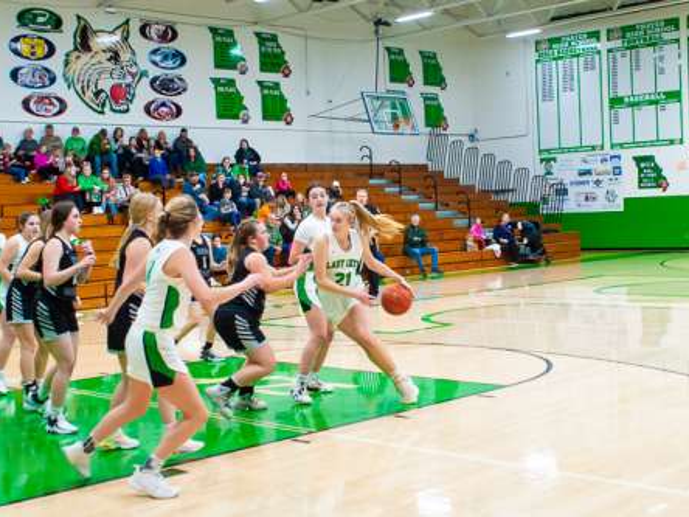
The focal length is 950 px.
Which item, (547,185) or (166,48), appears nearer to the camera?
(166,48)

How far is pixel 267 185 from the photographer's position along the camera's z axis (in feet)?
73.1

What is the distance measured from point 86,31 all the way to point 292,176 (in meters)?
5.92

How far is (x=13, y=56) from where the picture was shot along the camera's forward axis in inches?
779

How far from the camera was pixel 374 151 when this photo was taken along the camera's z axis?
26.6m

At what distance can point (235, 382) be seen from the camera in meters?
7.06

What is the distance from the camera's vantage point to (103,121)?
2104 centimetres

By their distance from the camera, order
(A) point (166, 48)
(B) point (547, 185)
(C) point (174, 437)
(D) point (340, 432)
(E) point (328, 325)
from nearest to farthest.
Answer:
(C) point (174, 437), (D) point (340, 432), (E) point (328, 325), (A) point (166, 48), (B) point (547, 185)

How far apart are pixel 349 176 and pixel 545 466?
1998cm

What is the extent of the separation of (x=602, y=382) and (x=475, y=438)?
207cm

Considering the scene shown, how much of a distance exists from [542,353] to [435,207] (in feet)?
52.1

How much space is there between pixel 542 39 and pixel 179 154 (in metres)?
12.1

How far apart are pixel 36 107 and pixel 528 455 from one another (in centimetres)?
1689

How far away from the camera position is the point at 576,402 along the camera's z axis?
22.7ft

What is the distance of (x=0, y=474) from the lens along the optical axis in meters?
5.72

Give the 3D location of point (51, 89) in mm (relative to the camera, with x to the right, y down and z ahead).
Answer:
(-6158, -3563, 20277)

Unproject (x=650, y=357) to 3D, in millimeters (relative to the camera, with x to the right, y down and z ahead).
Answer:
(2831, 918, 8749)

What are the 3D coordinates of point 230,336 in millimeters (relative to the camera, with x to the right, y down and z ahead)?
(-831, 566, 6985)

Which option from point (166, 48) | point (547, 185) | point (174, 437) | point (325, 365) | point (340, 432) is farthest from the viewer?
point (547, 185)

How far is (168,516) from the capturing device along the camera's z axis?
4763 mm

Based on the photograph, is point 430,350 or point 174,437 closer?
point 174,437

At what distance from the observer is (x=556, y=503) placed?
4615mm

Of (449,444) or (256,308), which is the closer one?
(449,444)
